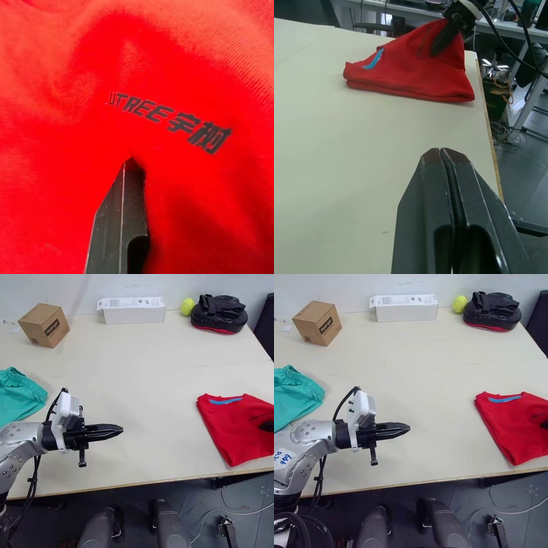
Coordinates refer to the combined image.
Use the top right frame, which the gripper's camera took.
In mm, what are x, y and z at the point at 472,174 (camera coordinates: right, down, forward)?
(20, 12, 71)

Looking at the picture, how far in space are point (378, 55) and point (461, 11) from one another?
170 mm

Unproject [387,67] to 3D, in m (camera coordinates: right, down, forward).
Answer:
(-0.043, -0.130, 0.421)

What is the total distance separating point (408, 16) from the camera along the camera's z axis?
100.2 cm

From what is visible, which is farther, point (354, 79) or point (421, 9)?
point (421, 9)

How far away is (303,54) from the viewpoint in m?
0.469

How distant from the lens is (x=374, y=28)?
1113 millimetres

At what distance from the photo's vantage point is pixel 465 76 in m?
0.419

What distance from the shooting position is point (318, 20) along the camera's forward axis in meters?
0.905

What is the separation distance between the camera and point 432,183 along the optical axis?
6.8 cm

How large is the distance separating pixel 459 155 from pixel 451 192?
1.9cm

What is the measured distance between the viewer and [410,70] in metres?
0.423

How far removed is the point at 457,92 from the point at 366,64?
0.573ft

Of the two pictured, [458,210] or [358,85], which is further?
[358,85]

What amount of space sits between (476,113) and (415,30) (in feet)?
0.682

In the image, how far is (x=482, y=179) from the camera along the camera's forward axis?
71 mm

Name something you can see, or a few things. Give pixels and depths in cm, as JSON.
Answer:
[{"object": "t-shirt", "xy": [410, 68], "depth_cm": 42.4}]

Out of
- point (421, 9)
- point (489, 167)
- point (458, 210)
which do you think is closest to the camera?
point (458, 210)
